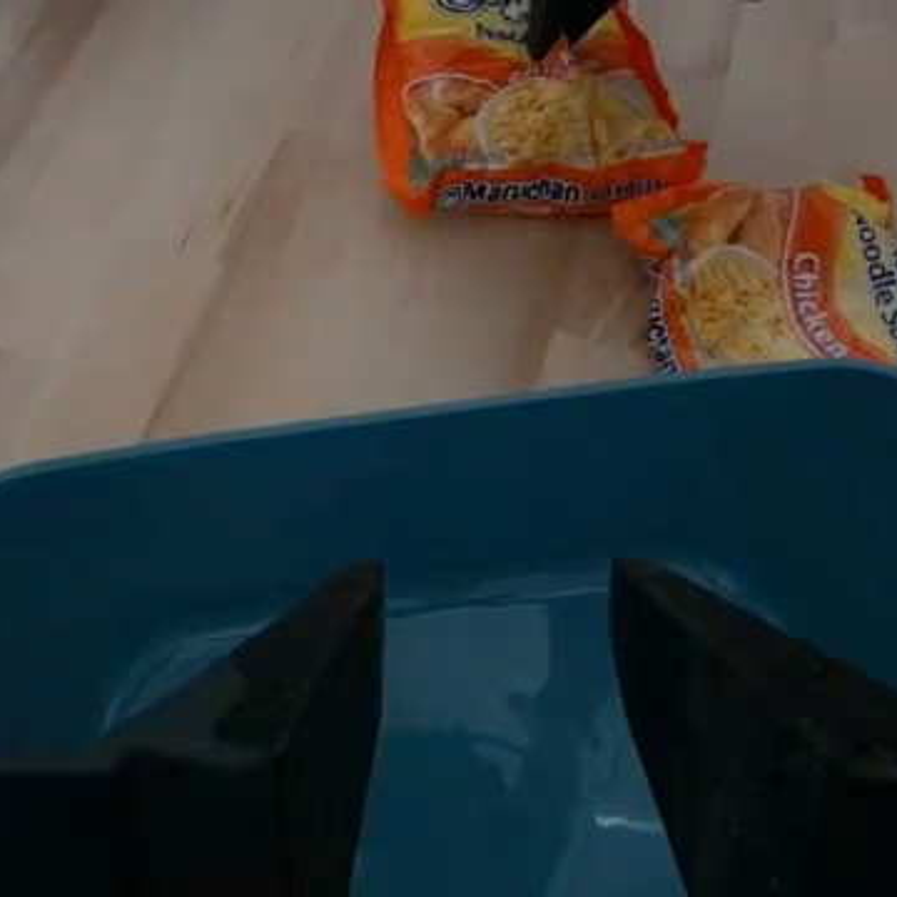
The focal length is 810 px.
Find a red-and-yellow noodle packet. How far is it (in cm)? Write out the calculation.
Location: (519, 135)
Edge pixels: (377, 107), (671, 107)
Size in pixels = 671 - 377 = 294 px
Physical size ~ 12.3 cm
Distance from the camera = focal length * physical size / size in pixels = 810 * 12.3 / 294 = 33.9 cm
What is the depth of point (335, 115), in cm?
38.1
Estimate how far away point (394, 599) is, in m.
0.287
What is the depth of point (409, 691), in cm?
28.2
